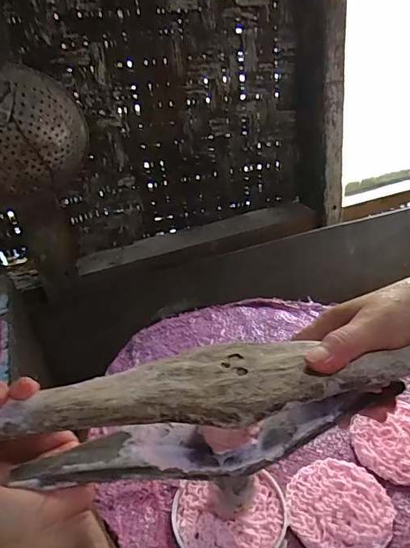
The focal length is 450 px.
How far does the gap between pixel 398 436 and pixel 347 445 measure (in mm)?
43

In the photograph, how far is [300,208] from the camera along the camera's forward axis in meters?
0.940

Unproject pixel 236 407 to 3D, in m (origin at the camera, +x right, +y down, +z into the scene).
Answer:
(0.018, 0.076, 0.255)

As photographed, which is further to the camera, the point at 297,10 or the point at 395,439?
the point at 297,10

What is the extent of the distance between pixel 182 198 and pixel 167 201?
3.1cm

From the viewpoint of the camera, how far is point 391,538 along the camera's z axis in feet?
1.038

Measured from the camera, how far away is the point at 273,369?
0.272m

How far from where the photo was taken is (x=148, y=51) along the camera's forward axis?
2.409 ft

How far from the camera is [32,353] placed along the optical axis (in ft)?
2.123

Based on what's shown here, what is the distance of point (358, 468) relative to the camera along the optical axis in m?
0.360

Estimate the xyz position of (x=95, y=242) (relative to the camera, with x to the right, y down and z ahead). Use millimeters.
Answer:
(-207, -60, 858)

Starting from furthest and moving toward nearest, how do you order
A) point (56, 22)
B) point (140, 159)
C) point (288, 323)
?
point (140, 159)
point (56, 22)
point (288, 323)

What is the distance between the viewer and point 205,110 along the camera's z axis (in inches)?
31.93

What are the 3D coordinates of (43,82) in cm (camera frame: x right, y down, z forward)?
(-18.5, -22.0, 52.5)

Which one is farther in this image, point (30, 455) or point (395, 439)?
point (395, 439)

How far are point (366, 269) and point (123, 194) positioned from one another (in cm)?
47.6

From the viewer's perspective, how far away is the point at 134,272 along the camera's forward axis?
0.770 metres

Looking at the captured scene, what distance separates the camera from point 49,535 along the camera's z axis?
0.261 meters

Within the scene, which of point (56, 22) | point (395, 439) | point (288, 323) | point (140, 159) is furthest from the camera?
point (140, 159)

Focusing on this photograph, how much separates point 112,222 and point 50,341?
273mm

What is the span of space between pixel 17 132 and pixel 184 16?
368mm

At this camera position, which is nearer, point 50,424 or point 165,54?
point 50,424
